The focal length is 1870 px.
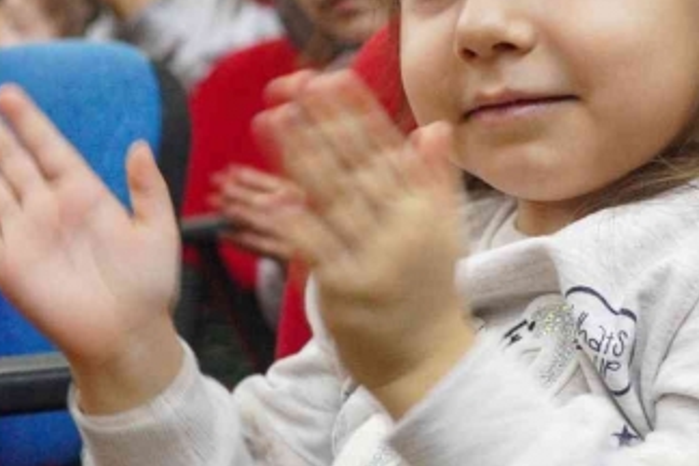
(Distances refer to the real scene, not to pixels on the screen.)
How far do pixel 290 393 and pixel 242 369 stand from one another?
4.09 ft

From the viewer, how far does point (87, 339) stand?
3.61 feet

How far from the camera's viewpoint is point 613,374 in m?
1.03

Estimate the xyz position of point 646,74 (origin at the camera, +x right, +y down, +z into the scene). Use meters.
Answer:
(0.17, -0.09, 1.08)

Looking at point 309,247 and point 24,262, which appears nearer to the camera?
point 309,247

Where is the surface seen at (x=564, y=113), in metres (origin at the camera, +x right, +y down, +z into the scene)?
(0.12, -0.07, 1.08)

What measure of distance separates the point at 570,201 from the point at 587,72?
13 centimetres

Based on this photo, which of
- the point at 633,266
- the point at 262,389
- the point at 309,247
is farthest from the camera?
the point at 262,389

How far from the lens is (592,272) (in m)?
1.06

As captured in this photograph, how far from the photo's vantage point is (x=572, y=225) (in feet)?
3.61

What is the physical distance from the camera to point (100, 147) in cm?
169

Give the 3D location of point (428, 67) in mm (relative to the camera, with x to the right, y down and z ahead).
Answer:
(48, -100, 1124)

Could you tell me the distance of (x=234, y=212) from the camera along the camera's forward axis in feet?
7.11

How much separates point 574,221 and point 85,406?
12.9 inches

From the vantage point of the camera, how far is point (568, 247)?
3.52 ft

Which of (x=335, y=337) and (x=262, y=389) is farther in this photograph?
(x=262, y=389)

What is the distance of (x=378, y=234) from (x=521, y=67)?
24cm

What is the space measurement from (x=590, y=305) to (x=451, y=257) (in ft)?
0.60

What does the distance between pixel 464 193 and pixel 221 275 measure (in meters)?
1.01

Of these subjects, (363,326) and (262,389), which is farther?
(262,389)

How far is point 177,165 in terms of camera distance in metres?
1.72

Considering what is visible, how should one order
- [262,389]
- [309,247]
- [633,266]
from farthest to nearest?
[262,389] → [633,266] → [309,247]

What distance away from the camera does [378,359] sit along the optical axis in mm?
890
